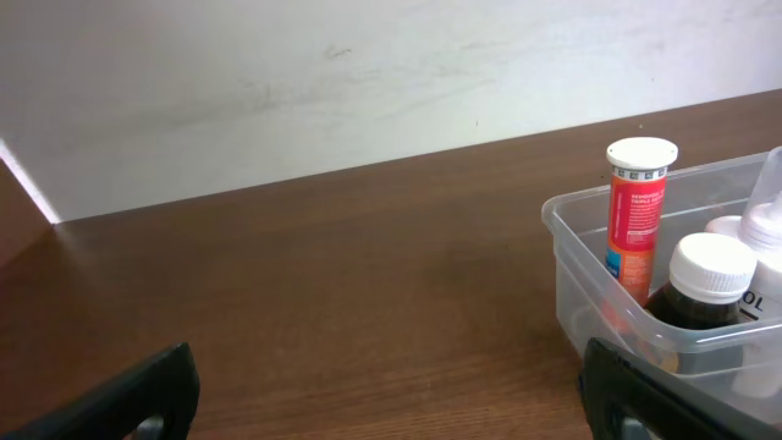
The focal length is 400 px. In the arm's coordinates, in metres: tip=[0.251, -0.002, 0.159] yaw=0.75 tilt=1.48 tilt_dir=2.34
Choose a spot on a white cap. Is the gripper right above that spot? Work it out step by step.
White cap: pixel (712, 260)
Going straight down, the gripper lands: below the image
Gap right in the image ≈ 0.137 m
Gap up in the image ≈ 0.077 m
Image right, in the arm's axes = (cos(yaw), sin(yaw)) = (cos(0.75), sin(0.75)) = (0.732, 0.682)
Image up, in the arm's axes = (-sin(yaw), cos(yaw)) = (-0.682, 0.732)
Move = gap right * image right + gap up * image up = 0.137 * (0.732, 0.682) + 0.077 * (-0.682, 0.732) = (0.048, 0.150) m
Target = tip + move = (0.251, -0.002) + (0.048, 0.150) = (0.299, 0.148) m
Length of the move = sqrt(0.048^2 + 0.150^2) = 0.157 m
Lined up (within 0.02 m)? 0.157 >= 0.02, so no
